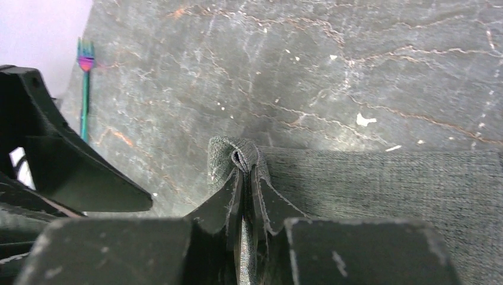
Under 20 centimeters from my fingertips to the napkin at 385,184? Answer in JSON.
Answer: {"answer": true}
